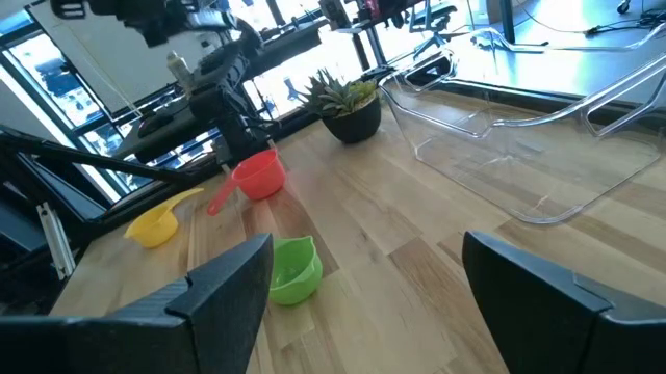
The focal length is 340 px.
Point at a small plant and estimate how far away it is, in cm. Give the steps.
Position in the image: (334, 99)
Edges: (308, 89), (366, 103)
Apparent span = √((366 - 308)² + (103 - 89)²) = 60 px
Actual span ≈ 9.7 cm
Depth = focal length × actual span / apparent span = 340 × 9.7 / 60 = 55.0 cm
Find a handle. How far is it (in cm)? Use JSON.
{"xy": [227, 188], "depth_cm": 57.7}
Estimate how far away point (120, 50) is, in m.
2.495
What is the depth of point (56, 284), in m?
0.573
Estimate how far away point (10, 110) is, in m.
2.475
